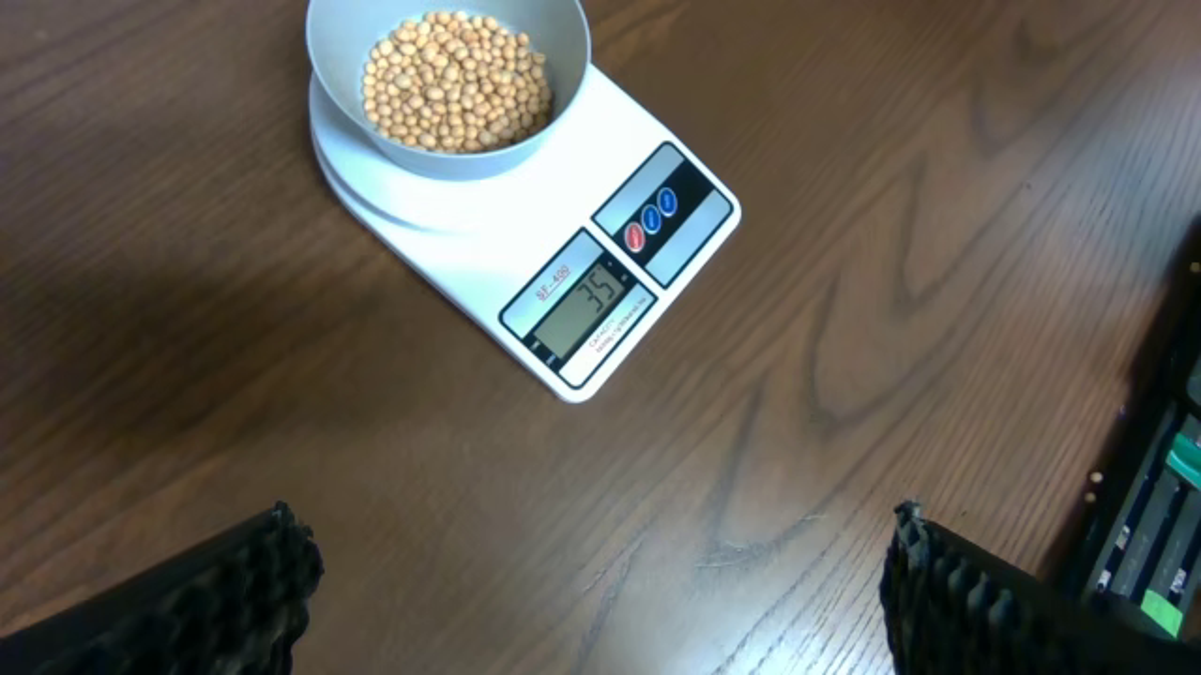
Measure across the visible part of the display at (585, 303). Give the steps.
Actual size ~ 4.9 cm
Edge pixels: (547, 345), (611, 276)
Size in pixels = sqrt((611 - 547)**2 + (345 - 276)**2) = 94 px
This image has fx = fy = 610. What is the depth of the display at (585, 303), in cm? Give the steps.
Distance from the camera = focal length * actual size / size in pixels = 610 * 4.9 / 94 = 31.8 cm
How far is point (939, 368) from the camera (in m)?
0.362
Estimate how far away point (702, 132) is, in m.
0.371
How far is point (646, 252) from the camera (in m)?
0.326
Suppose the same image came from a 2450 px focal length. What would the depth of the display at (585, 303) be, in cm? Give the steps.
Distance from the camera = focal length * actual size / size in pixels = 2450 * 4.9 / 94 = 127.7 cm
